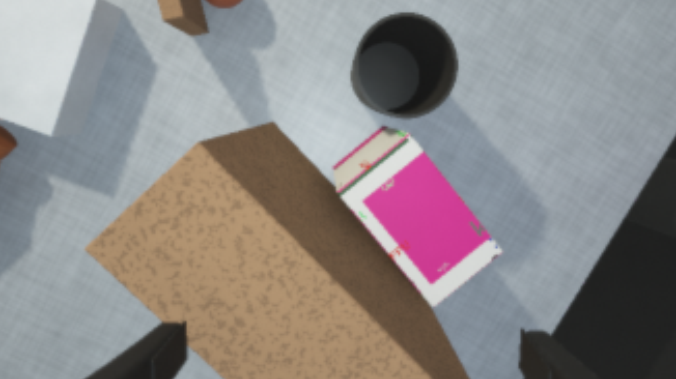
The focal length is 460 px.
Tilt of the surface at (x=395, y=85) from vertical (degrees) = 90
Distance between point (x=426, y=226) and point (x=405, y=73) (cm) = 16.4
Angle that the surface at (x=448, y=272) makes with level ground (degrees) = 0
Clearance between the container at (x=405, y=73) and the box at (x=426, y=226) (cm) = 0.8
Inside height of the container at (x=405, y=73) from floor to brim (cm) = 9.9
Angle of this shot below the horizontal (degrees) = 80
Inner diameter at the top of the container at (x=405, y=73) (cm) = 6.5
